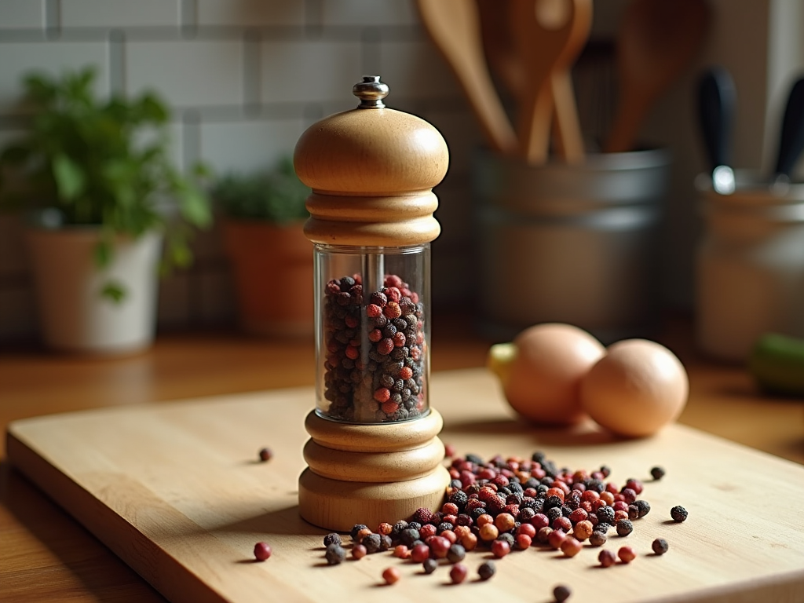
Question: The wooden pepper mill, length end to end (centimeters)? Round it.
Answer: That's around 17 centimetres.

Question: Not the length, the width: how wide is the wooden pepper mill (centimeters)? Round it.
Answer: Probably around 4 centimetres.

Question: Ignore everything else; how wide is the wooden cap of grinder (centimeters)? Round it.
Answer: Around 6 centimetres across.

Question: Any idea how wide the brown egg near 546,371 is (centimeters)? Round it.
Answer: 5 centimetres or so.

Question: Could you estimate how far the wooden pepper mill is from the camera (centimeters)? Round it.
Answer: Depth: 71 centimetres.

